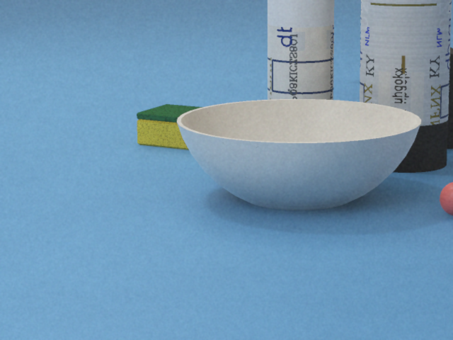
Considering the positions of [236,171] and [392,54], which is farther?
[392,54]

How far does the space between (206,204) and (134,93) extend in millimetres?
540

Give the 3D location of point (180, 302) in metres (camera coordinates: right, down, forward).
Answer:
(-0.027, 0.078, 0.769)

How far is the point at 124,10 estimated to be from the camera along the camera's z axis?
2.485 m

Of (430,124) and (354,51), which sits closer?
(430,124)

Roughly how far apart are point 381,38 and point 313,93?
10.2 centimetres

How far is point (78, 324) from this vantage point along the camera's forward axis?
2.403 feet

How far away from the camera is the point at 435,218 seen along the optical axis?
0.953 m

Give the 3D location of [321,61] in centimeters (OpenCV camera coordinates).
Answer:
(8.5, -9.6, 116.1)

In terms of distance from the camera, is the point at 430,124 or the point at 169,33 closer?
the point at 430,124

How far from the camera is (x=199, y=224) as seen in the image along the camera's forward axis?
941mm

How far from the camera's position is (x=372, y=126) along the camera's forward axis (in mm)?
1065

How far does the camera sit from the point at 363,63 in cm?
110.9

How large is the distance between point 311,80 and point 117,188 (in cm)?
21.7

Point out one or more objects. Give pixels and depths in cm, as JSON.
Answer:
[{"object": "bowl", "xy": [299, 163], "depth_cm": 92.5}]

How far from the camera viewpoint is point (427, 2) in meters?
1.072

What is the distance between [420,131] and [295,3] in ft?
0.529

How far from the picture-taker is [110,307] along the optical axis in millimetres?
761
